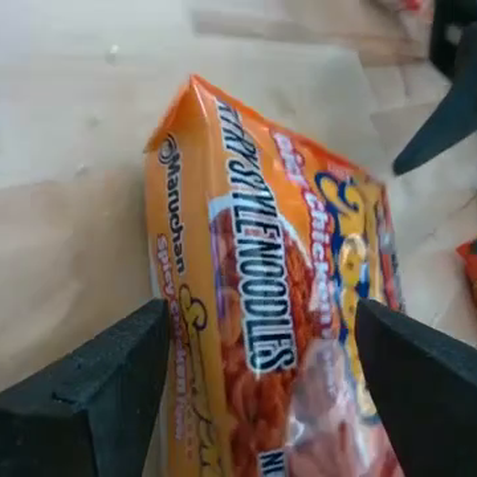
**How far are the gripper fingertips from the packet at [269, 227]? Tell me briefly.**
About 2.4 cm.

